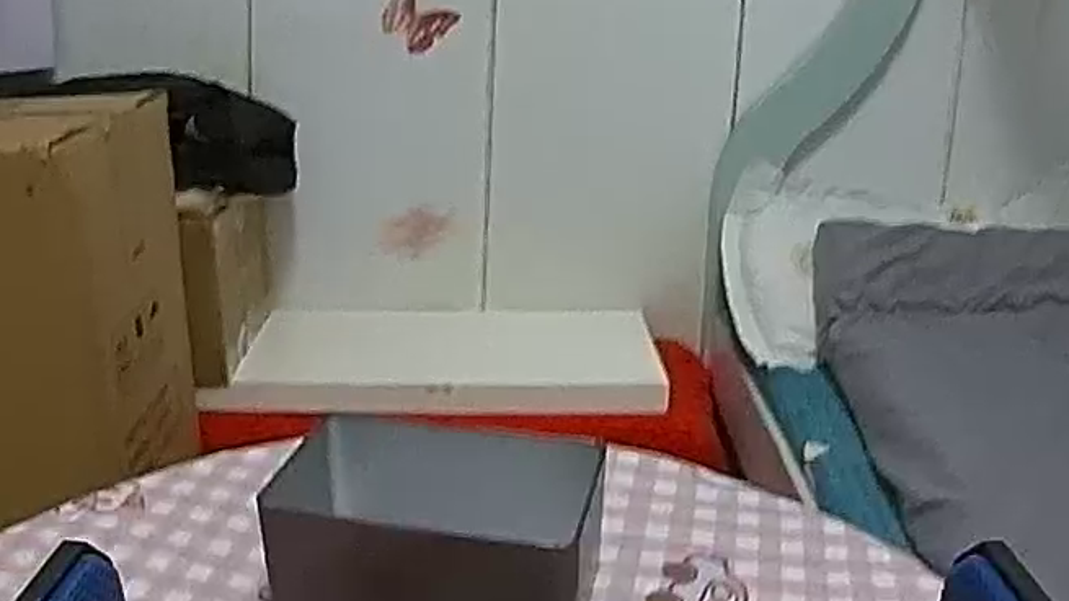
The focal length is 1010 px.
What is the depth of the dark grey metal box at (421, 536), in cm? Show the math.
Real span ≈ 14.5 cm
Endpoints: (259, 516), (596, 558)
Span in pixels = √((596 − 259)² + (558 − 516)²) = 340 px
Depth = focal length × real span ÷ span in pixels = 1010 × 14.5 ÷ 340 = 43.1 cm
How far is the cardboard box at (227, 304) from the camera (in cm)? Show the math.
Real span ≈ 26.4 cm
Endpoints: (221, 194), (231, 377)
Span in pixels = √((231 − 221)² + (377 − 194)²) = 183 px
Depth = focal length × real span ÷ span in pixels = 1010 × 26.4 ÷ 183 = 145.7 cm
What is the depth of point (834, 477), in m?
1.102
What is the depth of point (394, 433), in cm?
49.4
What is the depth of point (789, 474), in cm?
119.6
